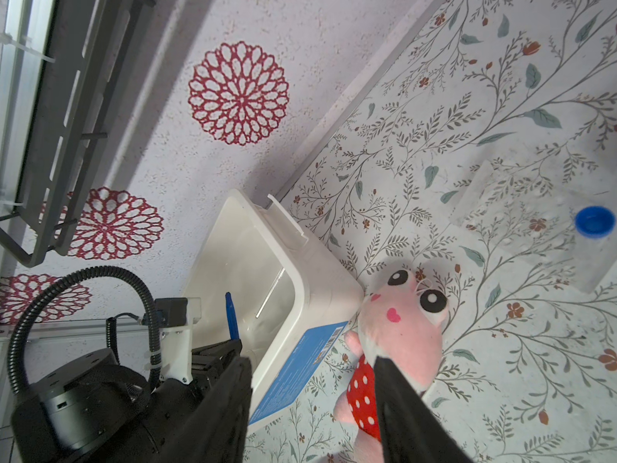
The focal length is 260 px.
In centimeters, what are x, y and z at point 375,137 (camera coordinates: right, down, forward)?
(11.4, -15.2, 43.9)

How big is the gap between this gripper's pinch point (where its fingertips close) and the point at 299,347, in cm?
26.4

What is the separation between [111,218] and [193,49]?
35.9cm

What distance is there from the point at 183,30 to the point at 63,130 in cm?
19.6

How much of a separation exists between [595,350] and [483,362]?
3.71 inches

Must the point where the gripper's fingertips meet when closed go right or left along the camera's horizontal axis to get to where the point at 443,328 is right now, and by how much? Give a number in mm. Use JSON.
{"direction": "right", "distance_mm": 169}

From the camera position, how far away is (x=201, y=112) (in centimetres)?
44.0

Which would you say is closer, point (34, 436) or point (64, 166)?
point (34, 436)

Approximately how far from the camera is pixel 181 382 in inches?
11.77

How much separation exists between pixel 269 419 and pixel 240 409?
1.357ft

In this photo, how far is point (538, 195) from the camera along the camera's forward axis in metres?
0.279

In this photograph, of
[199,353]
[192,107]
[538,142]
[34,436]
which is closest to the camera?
[34,436]

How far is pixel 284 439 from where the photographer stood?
47.8 cm

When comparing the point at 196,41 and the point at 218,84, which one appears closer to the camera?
the point at 196,41

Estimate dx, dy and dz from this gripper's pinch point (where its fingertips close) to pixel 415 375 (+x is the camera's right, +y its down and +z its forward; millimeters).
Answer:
(112, 92, 176)

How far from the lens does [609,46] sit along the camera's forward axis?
0.256 meters

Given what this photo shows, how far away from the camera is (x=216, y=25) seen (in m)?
0.357

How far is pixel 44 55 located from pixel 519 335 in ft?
1.953

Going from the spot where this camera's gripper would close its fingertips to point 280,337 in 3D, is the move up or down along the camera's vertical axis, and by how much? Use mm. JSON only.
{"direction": "down", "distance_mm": 57}

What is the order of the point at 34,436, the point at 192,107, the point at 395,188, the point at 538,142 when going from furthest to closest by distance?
the point at 192,107, the point at 395,188, the point at 538,142, the point at 34,436

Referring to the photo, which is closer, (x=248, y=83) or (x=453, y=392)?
(x=453, y=392)

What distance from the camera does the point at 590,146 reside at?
0.256m

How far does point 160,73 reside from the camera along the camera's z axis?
1.235 feet

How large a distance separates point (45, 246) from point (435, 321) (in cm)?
51.2

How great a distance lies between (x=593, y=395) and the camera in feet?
0.766

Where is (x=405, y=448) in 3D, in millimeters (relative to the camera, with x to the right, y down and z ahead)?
(26, 54, 69)

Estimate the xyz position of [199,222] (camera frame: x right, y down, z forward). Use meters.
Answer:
(-0.260, -0.020, 0.626)
